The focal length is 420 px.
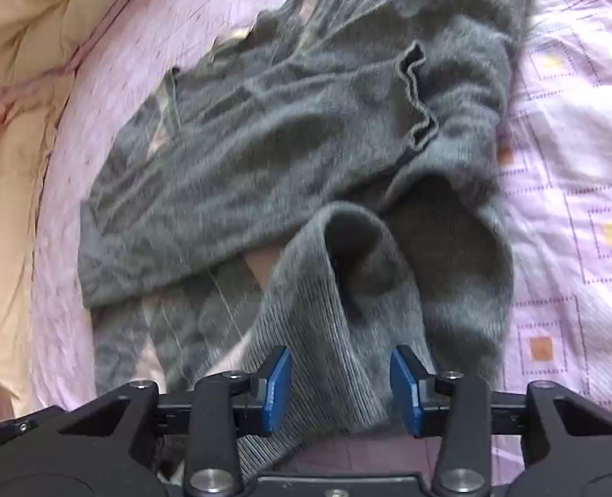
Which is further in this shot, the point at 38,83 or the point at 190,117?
the point at 38,83

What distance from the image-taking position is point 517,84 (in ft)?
0.546

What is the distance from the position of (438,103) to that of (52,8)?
902mm

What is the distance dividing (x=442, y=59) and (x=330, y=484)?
0.183 meters

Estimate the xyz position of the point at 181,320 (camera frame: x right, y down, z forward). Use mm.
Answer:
(-88, 50, 288)

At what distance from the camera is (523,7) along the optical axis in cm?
16.2

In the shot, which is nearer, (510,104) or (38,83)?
(510,104)

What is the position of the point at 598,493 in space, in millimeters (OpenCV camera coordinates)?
(42, 36, 43)

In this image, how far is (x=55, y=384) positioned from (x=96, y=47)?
609mm

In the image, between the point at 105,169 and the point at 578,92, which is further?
the point at 105,169

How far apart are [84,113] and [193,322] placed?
1.680ft

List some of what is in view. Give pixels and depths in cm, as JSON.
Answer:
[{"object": "sweater", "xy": [313, 154], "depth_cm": 22.1}, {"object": "wavy ribbed cuff", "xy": [415, 97], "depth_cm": 17.5}]

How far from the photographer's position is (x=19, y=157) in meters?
0.721

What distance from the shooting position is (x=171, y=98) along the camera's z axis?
14.47 inches

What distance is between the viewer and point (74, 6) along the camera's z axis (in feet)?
2.052

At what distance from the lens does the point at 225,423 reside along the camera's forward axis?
7.5cm

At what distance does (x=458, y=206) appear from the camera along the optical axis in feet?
0.553

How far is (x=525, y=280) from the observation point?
15.2 centimetres
